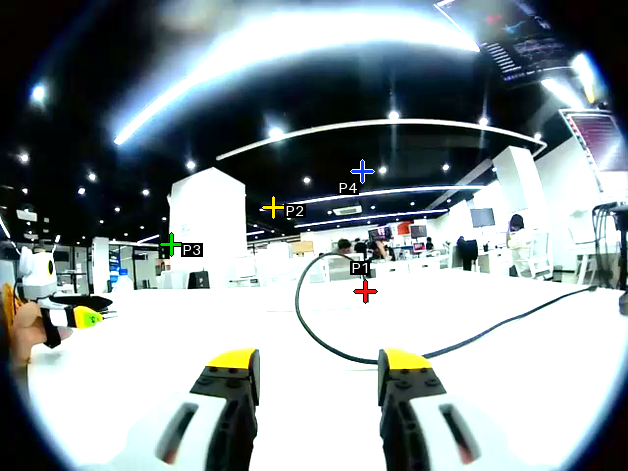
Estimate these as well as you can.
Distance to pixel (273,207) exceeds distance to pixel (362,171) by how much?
0.94 m
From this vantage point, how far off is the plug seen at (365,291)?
0.49 m
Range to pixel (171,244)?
2.82 m
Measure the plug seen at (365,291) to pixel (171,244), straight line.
3.43 m
